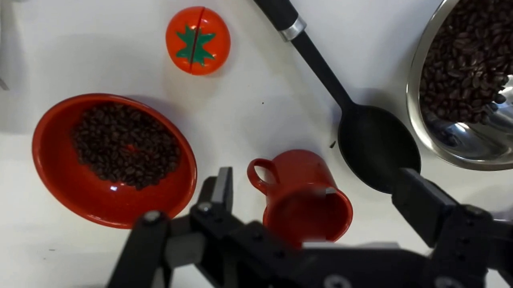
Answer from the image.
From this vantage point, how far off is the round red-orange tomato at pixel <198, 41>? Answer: 25.1 centimeters
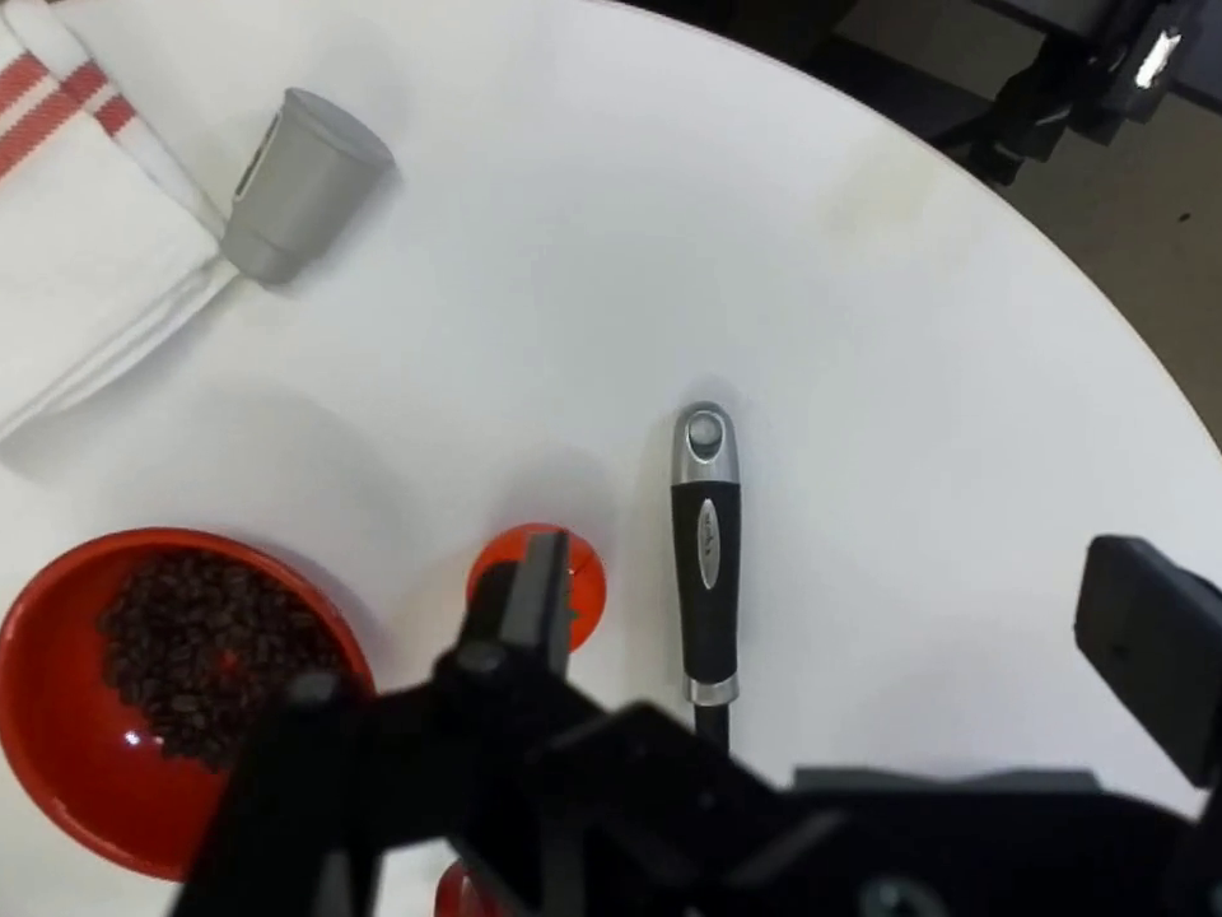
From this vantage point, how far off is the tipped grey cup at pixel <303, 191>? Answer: 37.3 centimeters
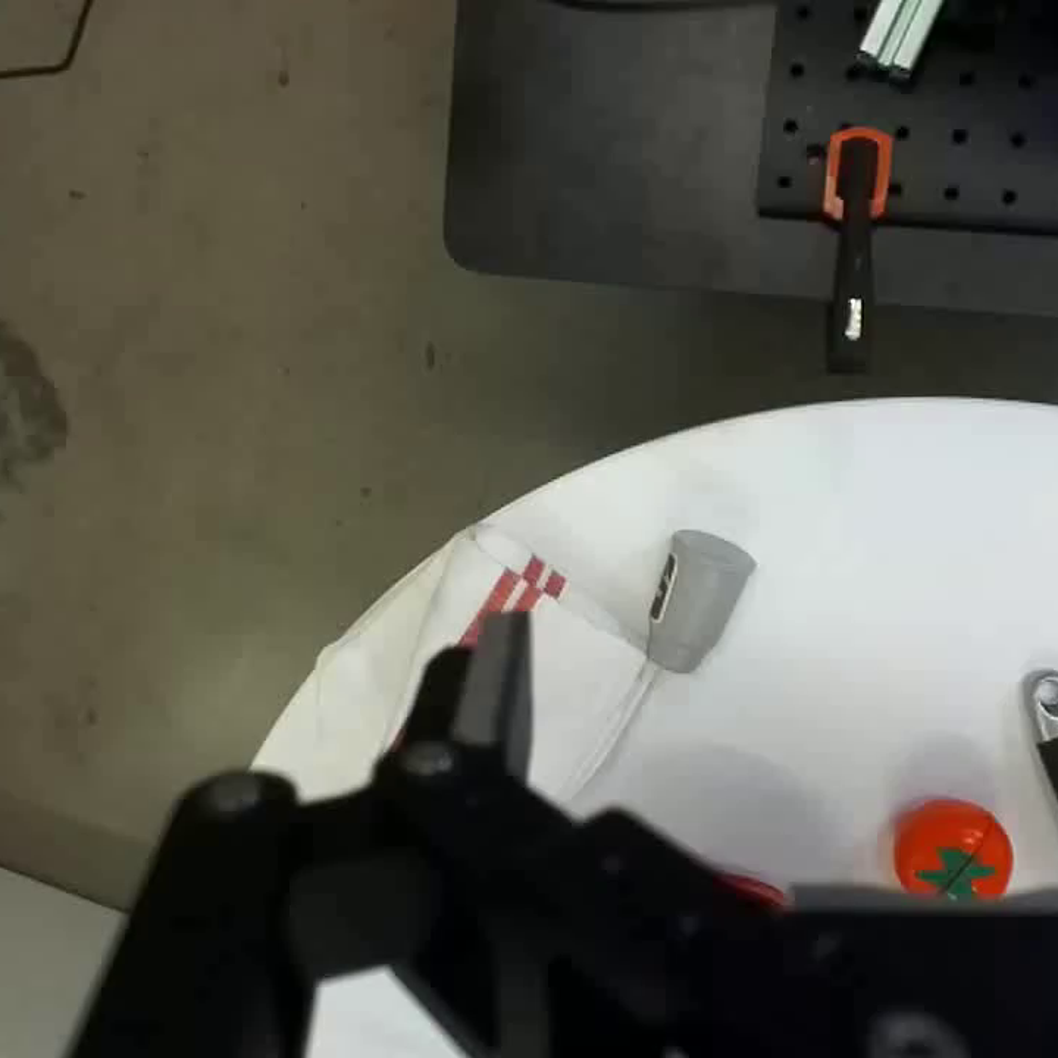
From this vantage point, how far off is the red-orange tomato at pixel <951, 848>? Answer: 55.9 centimeters
